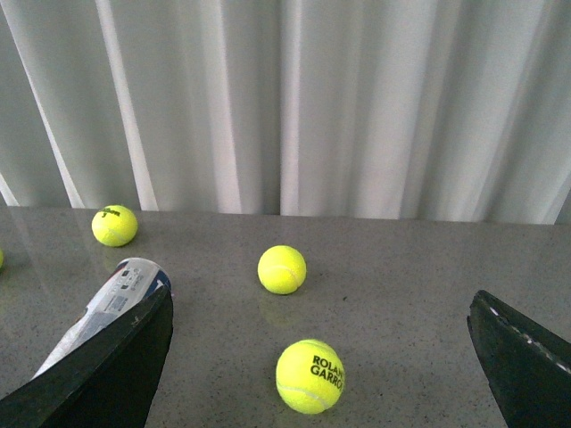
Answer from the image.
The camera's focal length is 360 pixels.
(1) Were the ball seen at (310, 374) and the can seen at (136, 278) swapped, would the camera then see the ball seen at (310, 374) to the left or right of the can seen at (136, 278)?
Solution: Left
(2) To help a person at the camera spot the ball seen at (310, 374), should I tell them it's left or right of the can seen at (136, 278)?
Solution: Right
(3) If a waterline drawn on the image rose steadily from its bottom edge, which of the can seen at (136, 278) or the ball seen at (310, 374) would it reach first?
Solution: The ball
